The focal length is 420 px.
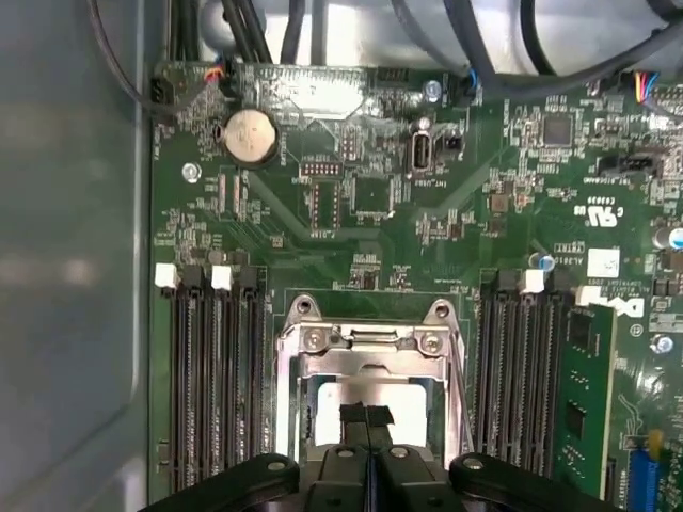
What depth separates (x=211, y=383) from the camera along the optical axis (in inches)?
6.78

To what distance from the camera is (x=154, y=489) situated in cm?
17.5

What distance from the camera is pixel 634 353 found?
0.176 metres

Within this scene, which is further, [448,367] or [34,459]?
[448,367]

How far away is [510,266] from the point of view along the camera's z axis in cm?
17.4

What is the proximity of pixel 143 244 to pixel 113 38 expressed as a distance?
74 millimetres

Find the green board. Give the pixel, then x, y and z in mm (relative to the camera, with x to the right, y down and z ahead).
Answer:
(353,213), at (5, -19, 172)

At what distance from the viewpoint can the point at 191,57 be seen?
18.0cm

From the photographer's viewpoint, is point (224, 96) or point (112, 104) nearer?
point (112, 104)

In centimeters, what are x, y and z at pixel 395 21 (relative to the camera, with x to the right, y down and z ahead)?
(2.3, -10.4, 18.2)

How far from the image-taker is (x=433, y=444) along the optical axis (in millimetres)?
173

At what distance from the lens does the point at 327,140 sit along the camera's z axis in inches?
6.69

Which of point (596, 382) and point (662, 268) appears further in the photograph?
point (662, 268)

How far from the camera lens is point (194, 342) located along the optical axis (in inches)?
6.71

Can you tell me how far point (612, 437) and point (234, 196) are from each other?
0.189 metres

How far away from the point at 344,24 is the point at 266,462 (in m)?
0.173

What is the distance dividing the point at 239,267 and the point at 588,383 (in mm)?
139

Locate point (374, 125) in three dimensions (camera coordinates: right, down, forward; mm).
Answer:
(13, -55, 170)
